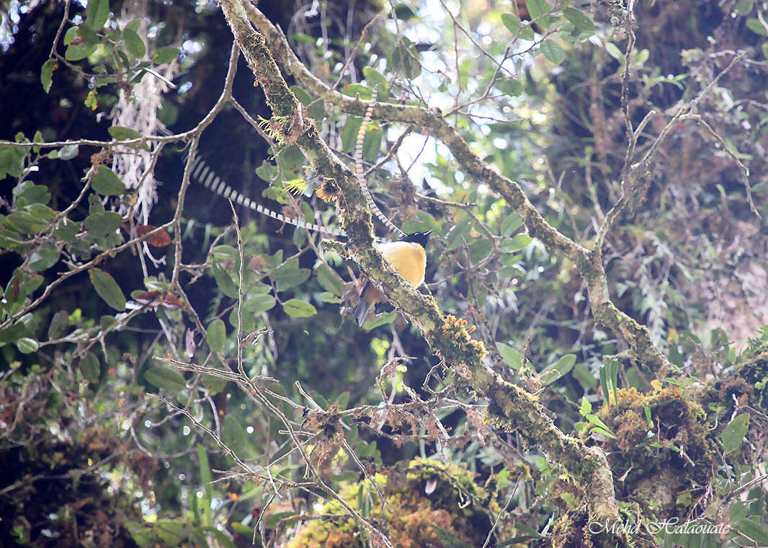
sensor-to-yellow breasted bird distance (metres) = 1.4
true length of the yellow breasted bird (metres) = 0.2
